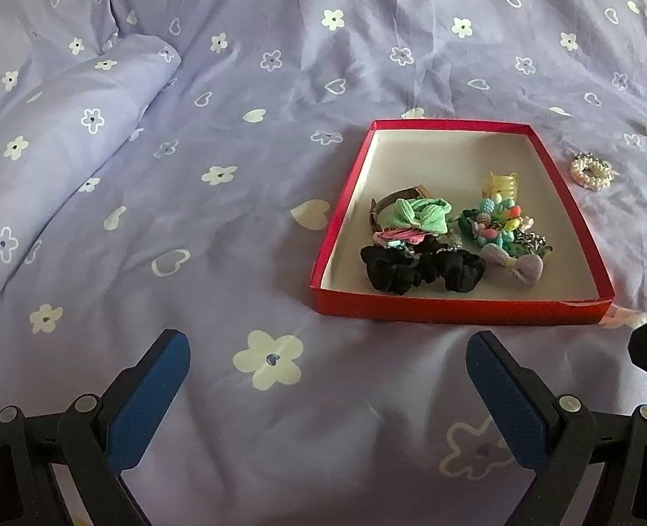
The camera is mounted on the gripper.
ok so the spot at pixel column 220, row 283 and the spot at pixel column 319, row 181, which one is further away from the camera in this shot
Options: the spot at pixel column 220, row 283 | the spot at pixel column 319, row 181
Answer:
the spot at pixel column 319, row 181
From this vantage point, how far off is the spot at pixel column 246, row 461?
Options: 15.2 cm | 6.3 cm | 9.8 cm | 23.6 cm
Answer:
15.2 cm
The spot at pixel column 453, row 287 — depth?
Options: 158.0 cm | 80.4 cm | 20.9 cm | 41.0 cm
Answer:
20.9 cm
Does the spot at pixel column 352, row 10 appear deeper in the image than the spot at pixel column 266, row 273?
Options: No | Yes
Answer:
Yes
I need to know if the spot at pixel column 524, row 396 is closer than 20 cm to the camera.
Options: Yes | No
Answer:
Yes
